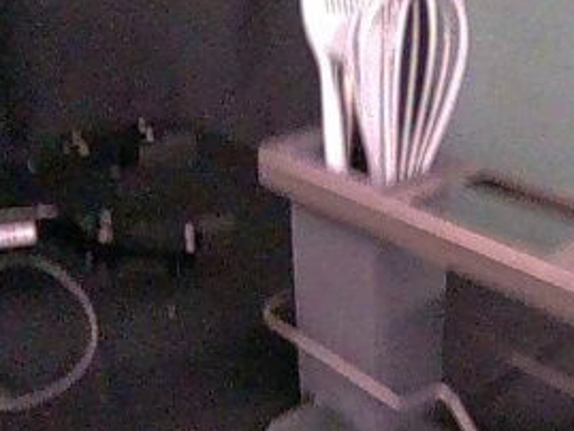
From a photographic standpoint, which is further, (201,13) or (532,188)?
(201,13)

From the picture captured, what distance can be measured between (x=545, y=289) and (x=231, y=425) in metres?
0.241

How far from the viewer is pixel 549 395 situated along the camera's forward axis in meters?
0.465

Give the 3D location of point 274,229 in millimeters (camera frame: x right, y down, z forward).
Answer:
(-9, 11, 669)

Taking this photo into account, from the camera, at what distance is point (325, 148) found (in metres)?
0.376

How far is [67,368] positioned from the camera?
1.658 feet

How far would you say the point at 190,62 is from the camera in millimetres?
946

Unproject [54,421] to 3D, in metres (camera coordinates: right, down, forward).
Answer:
(-0.125, 0.111, 0.462)

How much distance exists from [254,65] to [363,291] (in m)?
0.671

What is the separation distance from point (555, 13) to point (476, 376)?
0.512 meters

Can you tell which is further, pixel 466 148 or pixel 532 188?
pixel 466 148

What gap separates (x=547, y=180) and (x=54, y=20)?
55.7 centimetres

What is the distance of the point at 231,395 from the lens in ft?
1.554

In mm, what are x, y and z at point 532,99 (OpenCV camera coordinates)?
(274, -130, 918)

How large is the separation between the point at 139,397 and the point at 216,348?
60 mm

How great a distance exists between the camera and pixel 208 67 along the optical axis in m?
0.958

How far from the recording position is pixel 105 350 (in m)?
0.518

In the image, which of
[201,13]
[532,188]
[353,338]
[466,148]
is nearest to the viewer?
[532,188]

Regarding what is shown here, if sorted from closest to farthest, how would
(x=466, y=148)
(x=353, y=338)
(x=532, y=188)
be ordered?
(x=532, y=188) → (x=353, y=338) → (x=466, y=148)

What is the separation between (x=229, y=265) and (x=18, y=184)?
0.204m

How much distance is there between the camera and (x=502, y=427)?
1.455 feet

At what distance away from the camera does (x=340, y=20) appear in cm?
33.6
